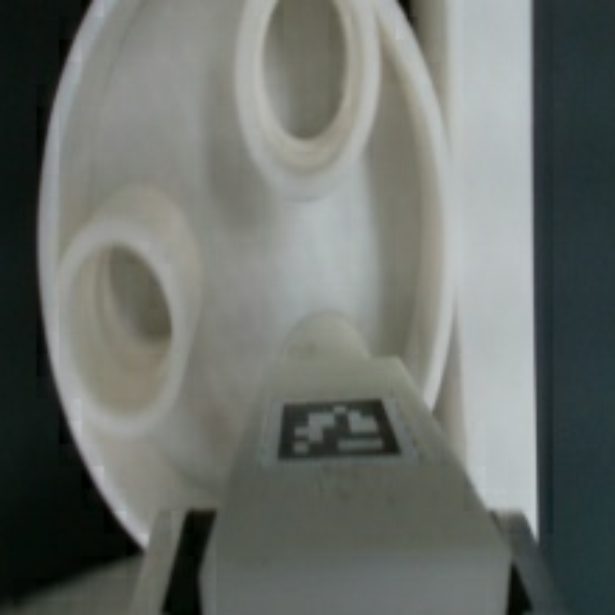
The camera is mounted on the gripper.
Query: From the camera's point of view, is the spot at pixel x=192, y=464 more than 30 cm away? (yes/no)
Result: No.
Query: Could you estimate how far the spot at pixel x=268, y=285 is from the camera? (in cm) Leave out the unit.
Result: 13.2
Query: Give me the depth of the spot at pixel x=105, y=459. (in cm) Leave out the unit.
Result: 11.9
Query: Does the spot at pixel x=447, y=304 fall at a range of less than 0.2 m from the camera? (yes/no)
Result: Yes.
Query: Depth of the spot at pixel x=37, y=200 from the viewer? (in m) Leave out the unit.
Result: 0.132
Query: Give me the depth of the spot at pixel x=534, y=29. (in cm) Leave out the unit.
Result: 13.2
